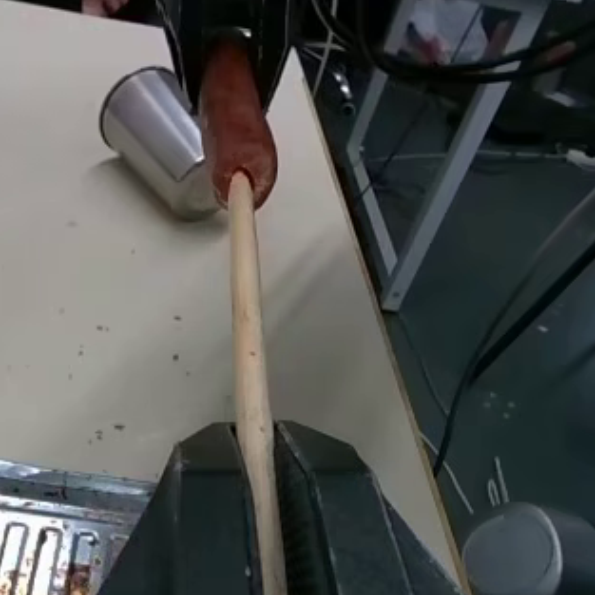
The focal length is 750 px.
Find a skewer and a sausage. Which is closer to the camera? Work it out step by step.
Skewer: at (244, 320), depth ≈ 10.9 cm
Sausage: at (238, 120), depth ≈ 15.4 cm
Compare the depths: 10.9 < 15.4
Closer to the camera: skewer
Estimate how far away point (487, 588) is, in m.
0.44
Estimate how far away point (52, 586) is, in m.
0.24
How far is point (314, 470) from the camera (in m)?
0.08
